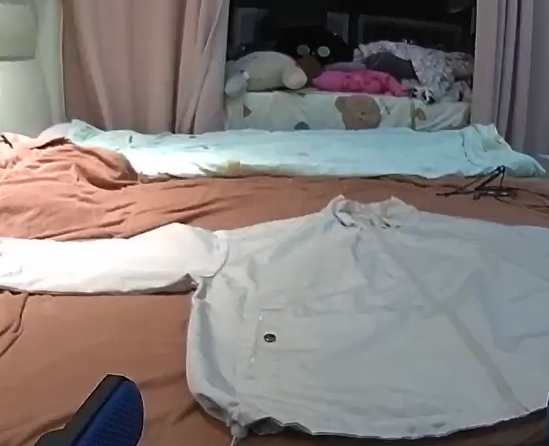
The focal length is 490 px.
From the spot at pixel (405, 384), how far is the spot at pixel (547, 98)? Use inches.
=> Approximately 79.9 in.
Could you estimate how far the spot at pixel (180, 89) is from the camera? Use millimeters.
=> Estimated at 1946 mm.
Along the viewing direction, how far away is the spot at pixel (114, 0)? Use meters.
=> It's roughly 1.823 m from the lens.
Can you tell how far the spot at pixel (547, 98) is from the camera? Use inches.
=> Looks like 76.7 in.
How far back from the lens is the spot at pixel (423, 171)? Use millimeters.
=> 1398 mm.
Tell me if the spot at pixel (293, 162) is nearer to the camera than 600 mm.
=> no
